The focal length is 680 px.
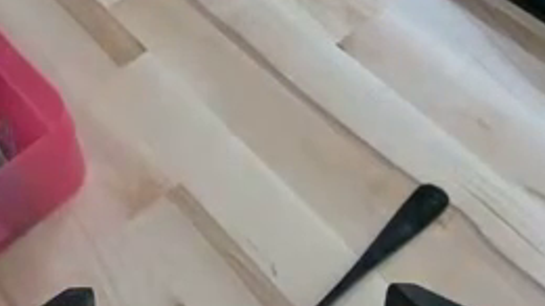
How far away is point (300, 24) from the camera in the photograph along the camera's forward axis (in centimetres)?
45.9

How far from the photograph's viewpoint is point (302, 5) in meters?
0.468

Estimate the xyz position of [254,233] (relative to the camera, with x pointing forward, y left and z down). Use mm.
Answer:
(384, 11, 45)

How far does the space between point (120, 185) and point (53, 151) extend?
0.177ft

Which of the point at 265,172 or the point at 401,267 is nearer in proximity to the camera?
the point at 401,267

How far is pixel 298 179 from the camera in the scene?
0.400 metres

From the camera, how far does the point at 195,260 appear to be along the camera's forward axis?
377 millimetres

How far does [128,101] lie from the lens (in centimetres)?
44.0

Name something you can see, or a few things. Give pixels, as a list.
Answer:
- pink bin [26,149]

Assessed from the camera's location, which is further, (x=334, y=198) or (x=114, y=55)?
(x=114, y=55)

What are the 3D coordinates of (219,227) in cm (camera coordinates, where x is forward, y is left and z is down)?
(38.7, 3.1, 4.2)

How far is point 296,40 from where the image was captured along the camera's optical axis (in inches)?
17.84

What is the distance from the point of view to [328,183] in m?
0.396

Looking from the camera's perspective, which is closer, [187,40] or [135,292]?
[135,292]

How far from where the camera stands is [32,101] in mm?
437

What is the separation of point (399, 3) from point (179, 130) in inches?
6.46

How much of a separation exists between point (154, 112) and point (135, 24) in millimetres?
77

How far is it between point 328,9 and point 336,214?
15.0 centimetres
